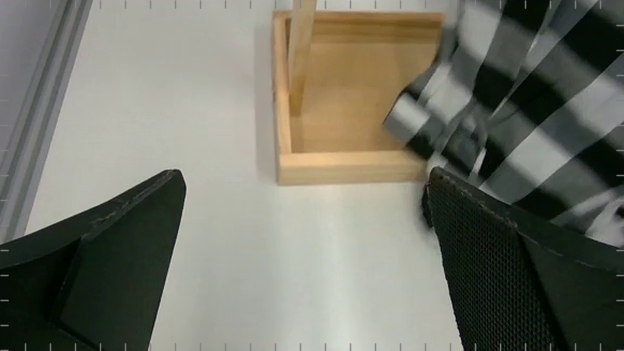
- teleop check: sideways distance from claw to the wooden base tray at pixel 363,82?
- 3.3 inches right.
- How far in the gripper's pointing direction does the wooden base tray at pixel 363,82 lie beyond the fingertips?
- 13.2 inches.
